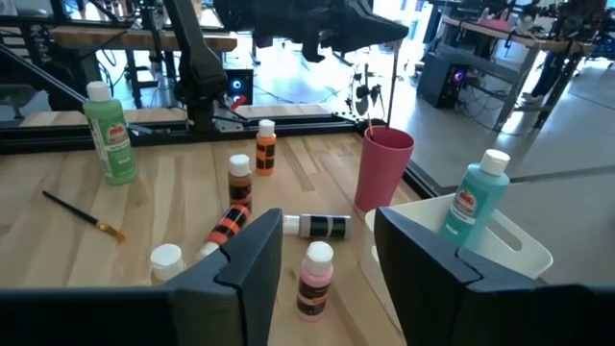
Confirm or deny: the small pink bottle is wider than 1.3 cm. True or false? True
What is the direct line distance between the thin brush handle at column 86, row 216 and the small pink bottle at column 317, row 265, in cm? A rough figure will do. Roughly 35 cm
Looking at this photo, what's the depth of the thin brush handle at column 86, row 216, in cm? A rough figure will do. Roughly 44 cm
